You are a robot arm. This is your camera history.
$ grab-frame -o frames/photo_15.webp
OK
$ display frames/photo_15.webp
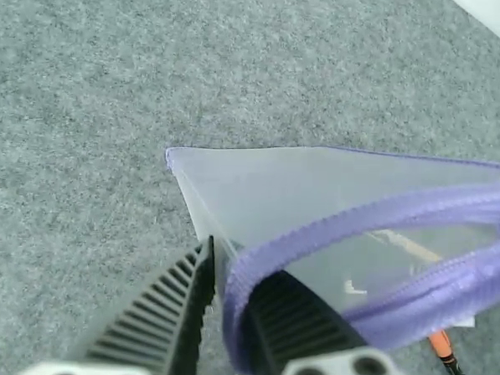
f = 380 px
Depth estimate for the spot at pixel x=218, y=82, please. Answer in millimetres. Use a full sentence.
Along the camera's viewing axis, the spot at pixel x=218, y=82 is 308 millimetres out.
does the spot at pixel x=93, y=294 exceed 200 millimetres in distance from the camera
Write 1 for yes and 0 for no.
1
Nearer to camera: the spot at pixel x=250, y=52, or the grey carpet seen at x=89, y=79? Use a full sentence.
Between the spot at pixel x=250, y=52 and the grey carpet seen at x=89, y=79, the one closer to the camera is the grey carpet seen at x=89, y=79.
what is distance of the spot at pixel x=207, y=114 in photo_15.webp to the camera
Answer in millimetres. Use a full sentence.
The spot at pixel x=207, y=114 in photo_15.webp is at a depth of 300 millimetres.
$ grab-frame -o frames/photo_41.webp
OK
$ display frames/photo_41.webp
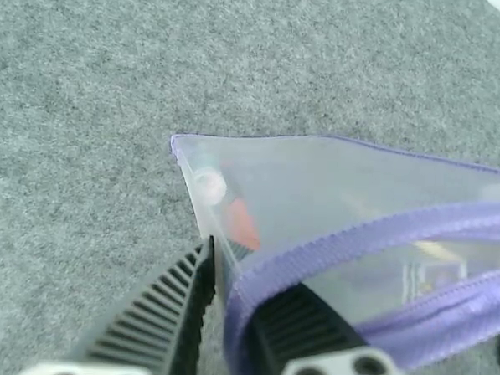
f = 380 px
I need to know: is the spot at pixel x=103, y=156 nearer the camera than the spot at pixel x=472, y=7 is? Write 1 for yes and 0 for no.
1
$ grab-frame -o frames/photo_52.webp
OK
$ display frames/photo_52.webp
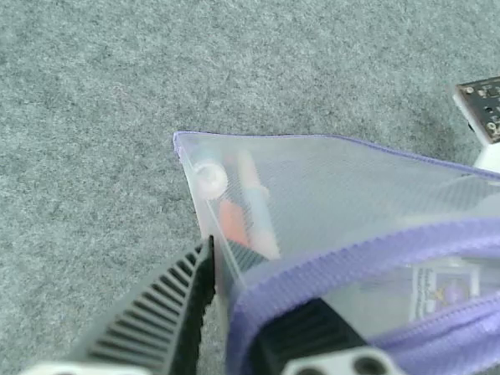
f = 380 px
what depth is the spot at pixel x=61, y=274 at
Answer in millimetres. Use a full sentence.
The camera sees the spot at pixel x=61, y=274 at a depth of 241 millimetres.
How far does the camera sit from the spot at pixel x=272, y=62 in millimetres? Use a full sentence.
The spot at pixel x=272, y=62 is at a depth of 304 millimetres.
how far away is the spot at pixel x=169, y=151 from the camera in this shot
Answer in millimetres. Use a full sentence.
The spot at pixel x=169, y=151 has a depth from the camera of 271 millimetres.
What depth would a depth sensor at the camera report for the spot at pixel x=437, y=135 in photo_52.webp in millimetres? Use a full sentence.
As far as I can tell, the spot at pixel x=437, y=135 in photo_52.webp is 338 millimetres from the camera.
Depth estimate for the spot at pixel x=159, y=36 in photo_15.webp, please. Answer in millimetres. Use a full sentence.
The spot at pixel x=159, y=36 in photo_15.webp has a depth from the camera of 301 millimetres.
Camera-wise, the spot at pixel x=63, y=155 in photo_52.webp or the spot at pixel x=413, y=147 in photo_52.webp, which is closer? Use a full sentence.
Checking the spot at pixel x=63, y=155 in photo_52.webp against the spot at pixel x=413, y=147 in photo_52.webp, the one with less depth is the spot at pixel x=63, y=155 in photo_52.webp.
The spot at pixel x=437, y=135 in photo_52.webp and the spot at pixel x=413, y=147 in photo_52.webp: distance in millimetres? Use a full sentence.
The actual distance between the spot at pixel x=437, y=135 in photo_52.webp and the spot at pixel x=413, y=147 in photo_52.webp is close to 27 millimetres.
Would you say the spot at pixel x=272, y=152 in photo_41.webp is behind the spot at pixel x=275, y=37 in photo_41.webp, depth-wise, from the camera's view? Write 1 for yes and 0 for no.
0
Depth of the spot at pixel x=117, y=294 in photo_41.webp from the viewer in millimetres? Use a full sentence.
The distance between the camera and the spot at pixel x=117, y=294 in photo_41.webp comes out to 253 millimetres.
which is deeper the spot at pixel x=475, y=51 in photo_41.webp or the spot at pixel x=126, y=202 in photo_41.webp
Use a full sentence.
Between the spot at pixel x=475, y=51 in photo_41.webp and the spot at pixel x=126, y=202 in photo_41.webp, the greater distance from the camera belongs to the spot at pixel x=475, y=51 in photo_41.webp.
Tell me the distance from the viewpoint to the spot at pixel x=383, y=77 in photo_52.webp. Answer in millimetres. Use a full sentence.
As far as I can tell, the spot at pixel x=383, y=77 in photo_52.webp is 331 millimetres from the camera.
